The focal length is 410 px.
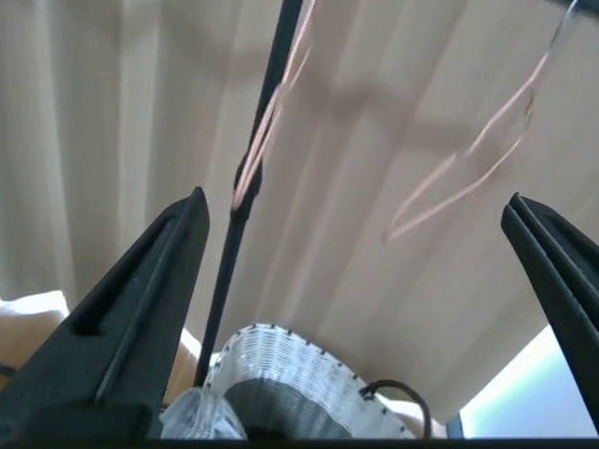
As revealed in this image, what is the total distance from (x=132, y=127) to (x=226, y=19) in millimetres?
284

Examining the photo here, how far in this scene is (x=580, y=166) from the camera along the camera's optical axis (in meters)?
0.765

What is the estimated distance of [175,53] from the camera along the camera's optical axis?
0.705 meters

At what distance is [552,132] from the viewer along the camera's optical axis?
0.742 meters

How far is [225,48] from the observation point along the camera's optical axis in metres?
0.683

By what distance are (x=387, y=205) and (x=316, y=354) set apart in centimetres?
34.5

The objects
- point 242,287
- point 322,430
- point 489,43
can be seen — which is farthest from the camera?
point 242,287

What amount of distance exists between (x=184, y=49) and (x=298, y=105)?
8.37 inches

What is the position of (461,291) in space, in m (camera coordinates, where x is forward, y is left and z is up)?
(0.993, -0.405, -0.167)

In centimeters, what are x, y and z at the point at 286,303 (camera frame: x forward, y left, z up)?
(107.2, 3.3, -20.7)

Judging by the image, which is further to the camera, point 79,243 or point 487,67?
point 79,243

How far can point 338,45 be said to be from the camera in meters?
0.682

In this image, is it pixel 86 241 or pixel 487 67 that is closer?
pixel 487 67

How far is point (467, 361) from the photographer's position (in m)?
1.115

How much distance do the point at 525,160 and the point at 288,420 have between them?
28.46 inches

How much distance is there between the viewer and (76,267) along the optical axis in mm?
1042

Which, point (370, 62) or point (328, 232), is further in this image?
point (328, 232)

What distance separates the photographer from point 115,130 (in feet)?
2.607

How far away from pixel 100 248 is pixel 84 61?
44.1 cm

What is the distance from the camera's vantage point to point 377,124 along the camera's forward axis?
30.06 inches

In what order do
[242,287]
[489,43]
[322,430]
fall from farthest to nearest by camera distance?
[242,287] → [322,430] → [489,43]

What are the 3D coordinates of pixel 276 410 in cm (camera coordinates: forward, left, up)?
(85.3, 4.7, -39.0)

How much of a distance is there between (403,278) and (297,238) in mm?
287
